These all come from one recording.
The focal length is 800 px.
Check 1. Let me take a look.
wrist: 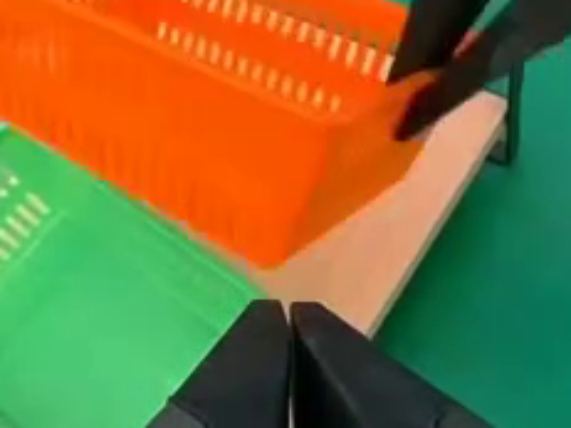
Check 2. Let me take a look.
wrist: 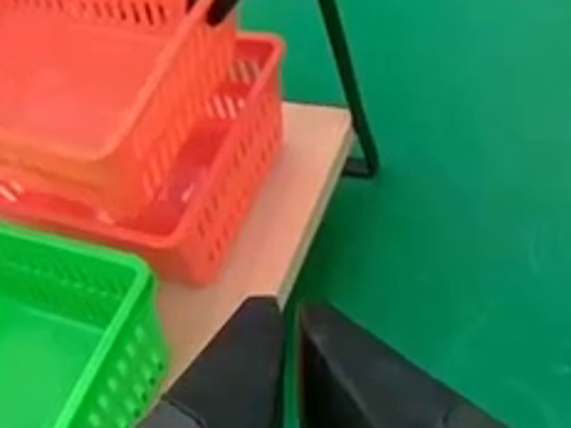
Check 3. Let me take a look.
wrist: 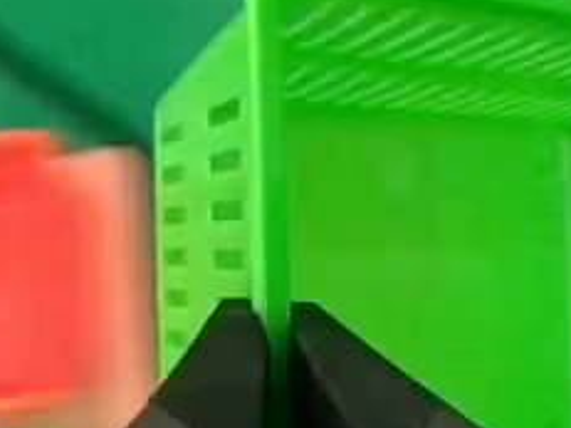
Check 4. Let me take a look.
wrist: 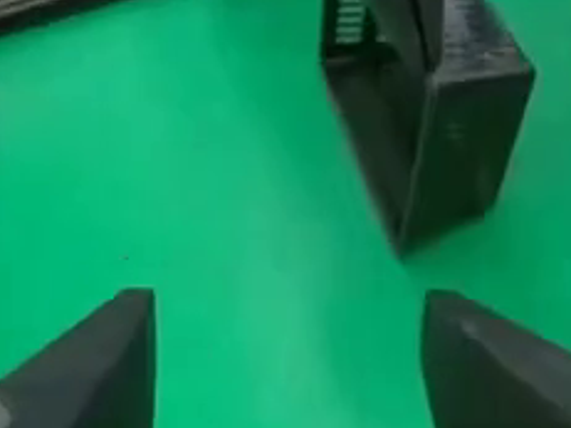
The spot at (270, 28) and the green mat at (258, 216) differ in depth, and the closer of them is the green mat at (258, 216).
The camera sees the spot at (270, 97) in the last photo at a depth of 48.7 cm.
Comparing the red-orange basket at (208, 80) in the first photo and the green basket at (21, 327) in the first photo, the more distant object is the green basket.
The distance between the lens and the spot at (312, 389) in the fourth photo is 36.2 cm.
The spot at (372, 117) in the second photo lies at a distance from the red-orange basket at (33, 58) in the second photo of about 18.6 cm.
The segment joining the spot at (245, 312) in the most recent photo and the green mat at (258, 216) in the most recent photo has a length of 5.9 cm.
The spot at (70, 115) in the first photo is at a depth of 23.7 cm.
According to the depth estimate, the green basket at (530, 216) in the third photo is 20.5 cm from the camera.
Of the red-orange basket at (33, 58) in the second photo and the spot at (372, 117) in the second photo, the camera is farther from the spot at (372, 117) in the second photo.
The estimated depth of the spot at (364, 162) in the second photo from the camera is 42.4 cm.
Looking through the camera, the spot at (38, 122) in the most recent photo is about 52.6 cm away.
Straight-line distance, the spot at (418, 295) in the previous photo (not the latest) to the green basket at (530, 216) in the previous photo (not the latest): 3.8 cm.
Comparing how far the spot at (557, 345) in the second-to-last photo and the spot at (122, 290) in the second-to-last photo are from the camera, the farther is the spot at (122, 290) in the second-to-last photo.
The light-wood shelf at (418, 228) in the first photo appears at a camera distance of 33.7 cm.
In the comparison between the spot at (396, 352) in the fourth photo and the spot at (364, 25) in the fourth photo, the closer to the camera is the spot at (396, 352) in the fourth photo.
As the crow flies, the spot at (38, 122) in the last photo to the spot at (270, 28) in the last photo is 16.8 cm.
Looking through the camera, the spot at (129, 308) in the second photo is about 28.3 cm away.
